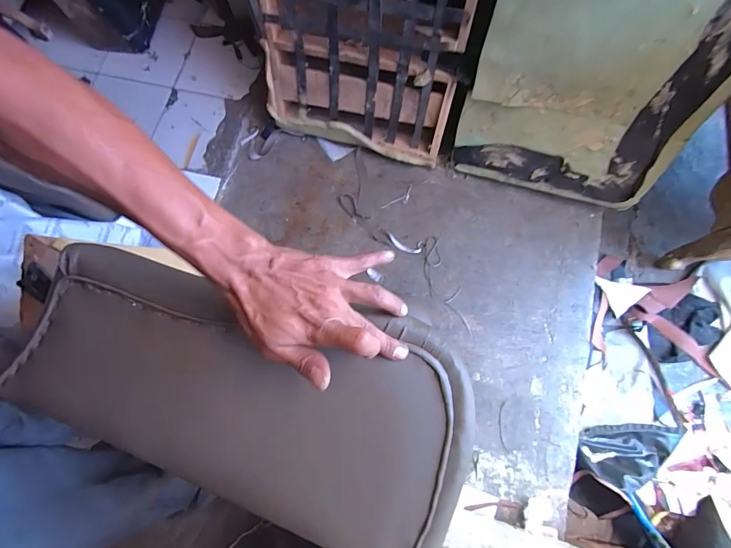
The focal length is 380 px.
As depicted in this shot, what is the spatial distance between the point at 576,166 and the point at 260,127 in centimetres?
100.7

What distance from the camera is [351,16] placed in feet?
3.166

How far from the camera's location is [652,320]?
3.898 feet

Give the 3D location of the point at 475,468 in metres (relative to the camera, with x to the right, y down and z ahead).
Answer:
(0.290, 0.514, 0.992)

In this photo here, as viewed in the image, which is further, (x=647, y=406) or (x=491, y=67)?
(x=647, y=406)

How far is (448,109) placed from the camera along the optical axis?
1.092m

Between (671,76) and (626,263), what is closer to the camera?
(671,76)

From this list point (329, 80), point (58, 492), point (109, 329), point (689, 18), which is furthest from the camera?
point (329, 80)

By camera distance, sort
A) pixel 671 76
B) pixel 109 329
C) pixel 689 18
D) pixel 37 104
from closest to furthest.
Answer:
pixel 37 104
pixel 109 329
pixel 689 18
pixel 671 76

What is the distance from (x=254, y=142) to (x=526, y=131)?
85.5cm

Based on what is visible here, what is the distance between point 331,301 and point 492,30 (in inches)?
35.61

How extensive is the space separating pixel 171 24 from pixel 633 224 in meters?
1.786

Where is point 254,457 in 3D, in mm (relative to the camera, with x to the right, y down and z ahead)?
(-113, 187, 383)

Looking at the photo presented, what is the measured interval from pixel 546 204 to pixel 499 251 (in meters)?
0.211

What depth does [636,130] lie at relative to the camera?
973 mm

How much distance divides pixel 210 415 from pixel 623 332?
1.247 m

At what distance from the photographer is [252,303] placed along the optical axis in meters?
0.318

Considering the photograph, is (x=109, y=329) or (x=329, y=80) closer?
(x=109, y=329)

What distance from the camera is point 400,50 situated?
1.002m

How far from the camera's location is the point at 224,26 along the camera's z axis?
1338 millimetres

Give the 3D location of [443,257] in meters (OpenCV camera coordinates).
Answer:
(0.241, -0.050, 1.159)

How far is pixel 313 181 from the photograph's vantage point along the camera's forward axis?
48.86 inches

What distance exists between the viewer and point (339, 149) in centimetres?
125.3
